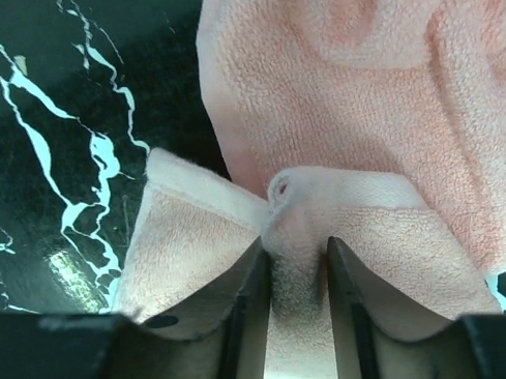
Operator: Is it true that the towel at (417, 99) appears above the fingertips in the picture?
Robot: yes
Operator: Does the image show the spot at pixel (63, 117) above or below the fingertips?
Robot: above
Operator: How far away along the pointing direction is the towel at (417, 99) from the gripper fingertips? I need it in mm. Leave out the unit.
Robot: 50
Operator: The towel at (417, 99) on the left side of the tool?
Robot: no
